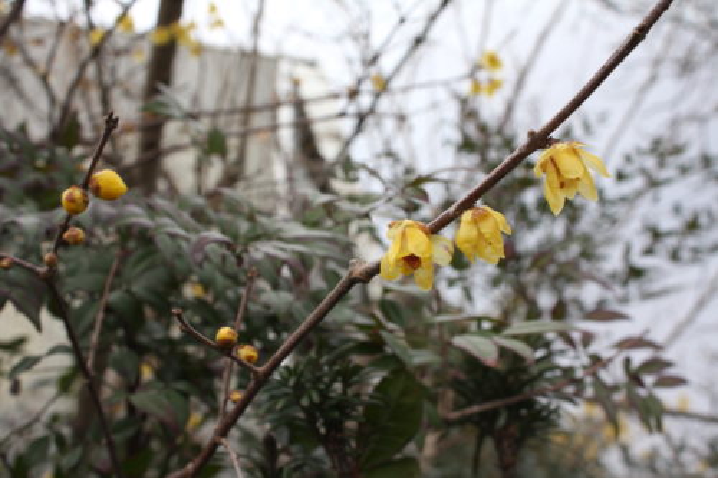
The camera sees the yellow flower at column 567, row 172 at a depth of 30 cm.
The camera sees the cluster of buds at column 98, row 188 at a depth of 31 cm.
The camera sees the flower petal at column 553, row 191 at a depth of 30 cm.
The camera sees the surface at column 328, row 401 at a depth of 38 cm.
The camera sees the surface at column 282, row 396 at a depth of 39 cm.
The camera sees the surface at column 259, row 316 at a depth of 44 cm.
